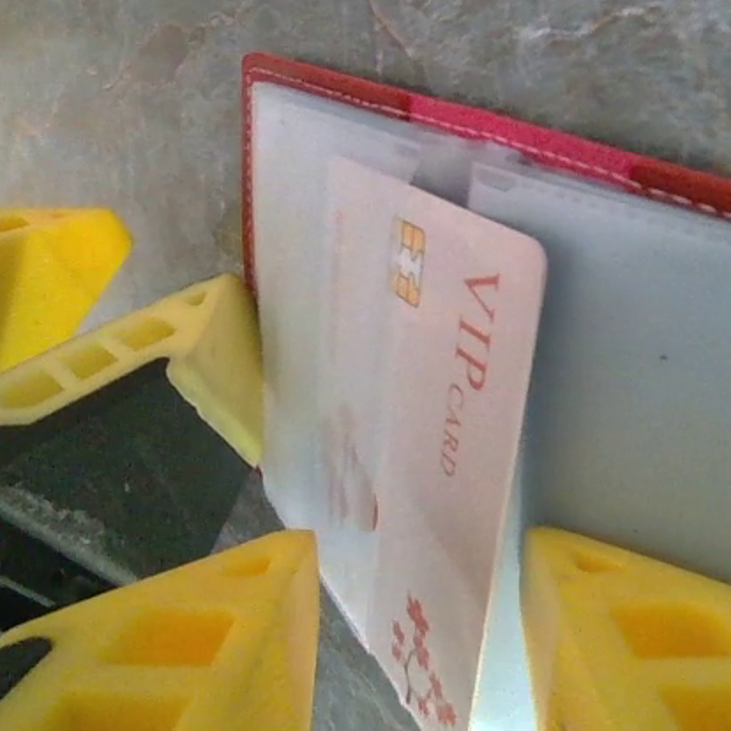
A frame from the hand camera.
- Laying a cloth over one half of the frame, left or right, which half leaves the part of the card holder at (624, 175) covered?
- right
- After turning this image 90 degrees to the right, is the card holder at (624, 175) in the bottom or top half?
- bottom
